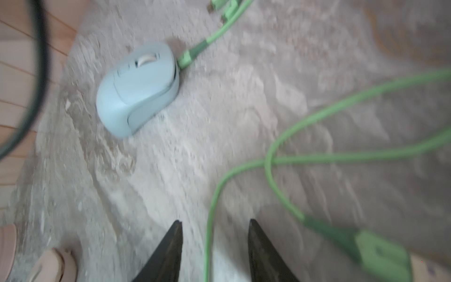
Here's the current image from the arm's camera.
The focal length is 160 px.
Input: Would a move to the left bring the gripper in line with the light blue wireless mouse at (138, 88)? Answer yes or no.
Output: yes
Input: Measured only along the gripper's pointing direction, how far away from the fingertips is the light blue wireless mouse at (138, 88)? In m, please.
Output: 0.07 m
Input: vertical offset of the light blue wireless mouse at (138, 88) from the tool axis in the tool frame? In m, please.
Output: up 0.06 m
